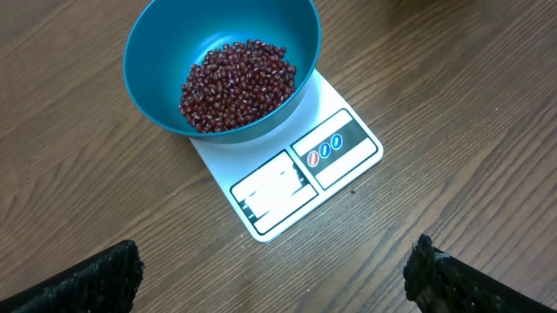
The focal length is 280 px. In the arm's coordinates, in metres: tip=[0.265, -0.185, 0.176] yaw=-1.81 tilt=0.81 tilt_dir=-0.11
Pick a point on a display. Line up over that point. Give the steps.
Display: pixel (271, 190)
Where the gripper would land: (303, 259)
Error right in the image ≈ -0.029 m
Error up in the image ≈ 0.062 m
Image right, in the arm's axes = (cos(yaw), sin(yaw)) = (cos(-1.81), sin(-1.81)) = (-0.237, -0.972)
Image up, in the arm's axes = (-sin(yaw), cos(yaw)) = (0.972, -0.237)
Move = error right * image right + error up * image up = -0.029 * (-0.237, -0.972) + 0.062 * (0.972, -0.237) = (0.067, 0.013) m
Goal = tip + move = (0.265, -0.185) + (0.067, 0.013) = (0.332, -0.172) m
Length of the move = sqrt(0.067^2 + 0.013^2) = 0.068 m
Lined up before the move (within 0.02 m)? 0.068 >= 0.02, so no
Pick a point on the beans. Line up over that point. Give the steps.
Beans: pixel (235, 82)
Where the gripper would land: (303, 259)
Error right in the image ≈ -0.059 m
Error up in the image ≈ 0.159 m
Image right, in the arm's axes = (cos(yaw), sin(yaw)) = (cos(-1.81), sin(-1.81)) = (-0.237, -0.972)
Image up, in the arm's axes = (-sin(yaw), cos(yaw)) = (0.972, -0.237)
Move = error right * image right + error up * image up = -0.059 * (-0.237, -0.972) + 0.159 * (0.972, -0.237) = (0.169, 0.020) m
Goal = tip + move = (0.265, -0.185) + (0.169, 0.020) = (0.434, -0.165) m
Length of the move = sqrt(0.169^2 + 0.020^2) = 0.170 m
Lined up before the move (within 0.02 m)? 0.170 >= 0.02, so no
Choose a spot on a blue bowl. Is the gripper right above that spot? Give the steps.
Blue bowl: pixel (157, 39)
Where the gripper would land: (303, 259)
Error right in the image ≈ -0.128 m
Error up in the image ≈ 0.193 m
Image right, in the arm's axes = (cos(yaw), sin(yaw)) = (cos(-1.81), sin(-1.81)) = (-0.237, -0.972)
Image up, in the arm's axes = (-sin(yaw), cos(yaw)) = (0.972, -0.237)
Move = error right * image right + error up * image up = -0.128 * (-0.237, -0.972) + 0.193 * (0.972, -0.237) = (0.218, 0.079) m
Goal = tip + move = (0.265, -0.185) + (0.218, 0.079) = (0.483, -0.106) m
Length of the move = sqrt(0.218^2 + 0.079^2) = 0.232 m
Lined up (within 0.02 m)? 0.232 >= 0.02, so no
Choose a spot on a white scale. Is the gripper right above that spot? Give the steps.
White scale: pixel (335, 153)
Where the gripper would land: (303, 259)
Error right in the image ≈ 0.034 m
Error up in the image ≈ 0.098 m
Image right, in the arm's axes = (cos(yaw), sin(yaw)) = (cos(-1.81), sin(-1.81)) = (-0.237, -0.972)
Image up, in the arm's axes = (-sin(yaw), cos(yaw)) = (0.972, -0.237)
Move = error right * image right + error up * image up = 0.034 * (-0.237, -0.972) + 0.098 * (0.972, -0.237) = (0.087, -0.056) m
Goal = tip + move = (0.265, -0.185) + (0.087, -0.056) = (0.352, -0.241) m
Length of the move = sqrt(0.087^2 + (-0.056)^2) = 0.103 m
Lined up (within 0.02 m)? 0.103 >= 0.02, so no
